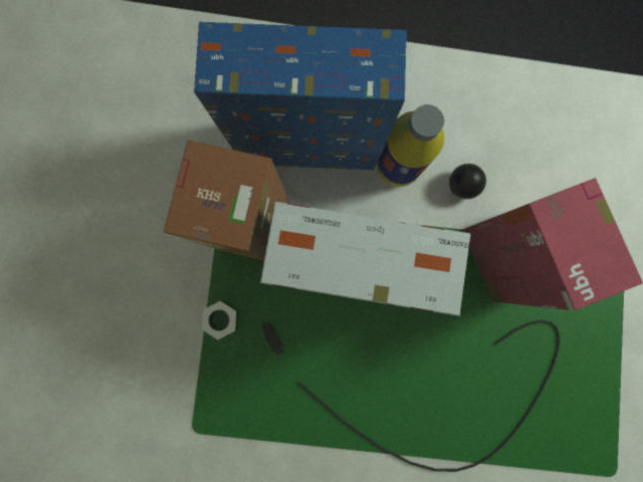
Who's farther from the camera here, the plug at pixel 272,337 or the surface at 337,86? the plug at pixel 272,337
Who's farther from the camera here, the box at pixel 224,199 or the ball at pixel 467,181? the ball
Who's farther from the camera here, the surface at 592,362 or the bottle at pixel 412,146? the surface at 592,362
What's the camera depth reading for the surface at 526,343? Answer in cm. 52 centimeters
